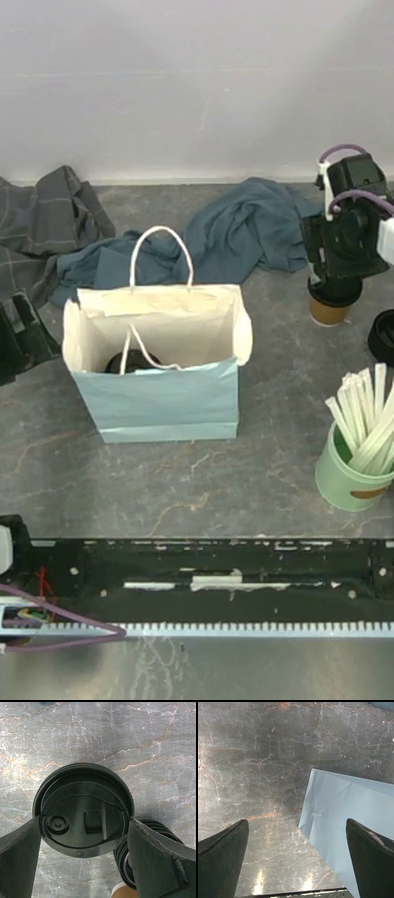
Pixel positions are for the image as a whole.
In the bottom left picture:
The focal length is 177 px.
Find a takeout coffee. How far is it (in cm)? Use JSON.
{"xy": [83, 810], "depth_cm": 13.7}
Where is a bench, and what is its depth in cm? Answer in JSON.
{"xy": [179, 751], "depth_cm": 22.4}
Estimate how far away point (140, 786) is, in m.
0.242
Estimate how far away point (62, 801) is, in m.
0.135
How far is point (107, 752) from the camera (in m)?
0.223
